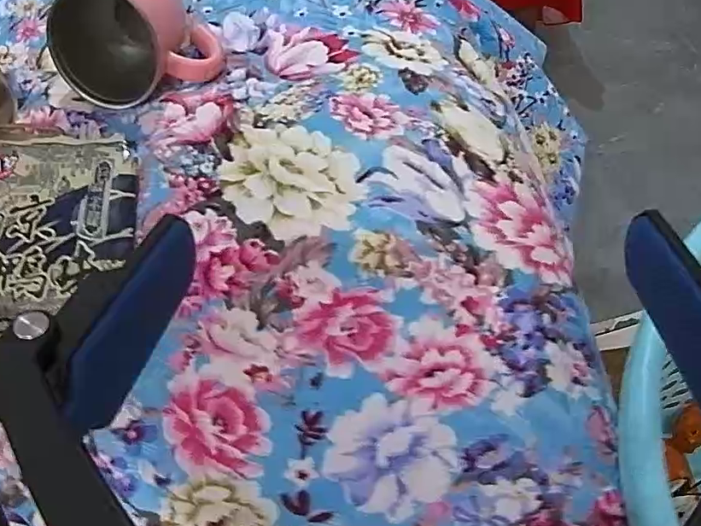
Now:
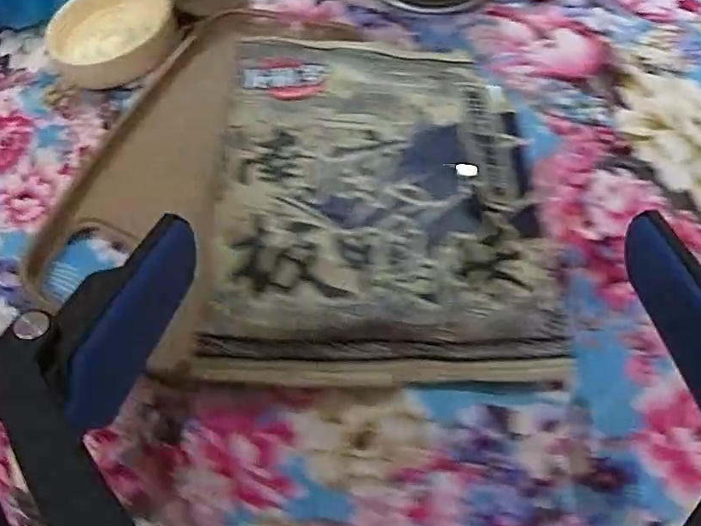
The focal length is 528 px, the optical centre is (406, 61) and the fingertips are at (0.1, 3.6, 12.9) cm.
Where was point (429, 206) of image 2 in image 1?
[54, 240]
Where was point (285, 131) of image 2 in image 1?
out of view
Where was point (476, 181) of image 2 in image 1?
[84, 223]
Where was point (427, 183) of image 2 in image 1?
[57, 226]
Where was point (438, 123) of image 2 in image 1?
[74, 187]
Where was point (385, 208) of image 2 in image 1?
[29, 242]
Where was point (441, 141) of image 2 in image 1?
[73, 198]
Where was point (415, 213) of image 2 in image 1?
[45, 244]
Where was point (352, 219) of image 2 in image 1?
[9, 249]
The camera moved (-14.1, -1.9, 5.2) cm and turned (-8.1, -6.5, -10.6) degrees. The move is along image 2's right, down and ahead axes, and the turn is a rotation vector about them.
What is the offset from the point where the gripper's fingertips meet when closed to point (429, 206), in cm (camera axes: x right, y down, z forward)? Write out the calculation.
Same point in image 1: (54, 240)
Lens distortion: too large to triangulate
Depth by eye ~ 14.3 cm
Right of the camera = (x - centre x) * depth / focal length = (429 - 406) * 14.3 / 528 = 0.6 cm
Down from the camera = (y - centre y) * depth / focal length = (206 - 61) * 14.3 / 528 = 3.9 cm
Offset = (right, down, depth) - fingertips = (0.6, 3.9, 14.3) - (0.1, 3.6, 12.9) = (0.5, 0.3, 1.4) cm
Between the fingers? maybe
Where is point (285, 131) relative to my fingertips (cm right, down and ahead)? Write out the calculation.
Same point in image 1: out of view, so can't triangulate
Depth by eye ~ 15.4 cm
Right of the camera = (x - centre x) * depth / focal length = (285 - 406) * 15.4 / 528 = -3.5 cm
Down from the camera = (y - centre y) * depth / focal length = (131 - 61) * 15.4 / 528 = 2.0 cm
Offset = (right, down, depth) - fingertips = (-3.5, 2.0, 15.4) - (0.1, 3.6, 12.9) = (-3.6, -1.6, 2.5) cm
Between the fingers? no
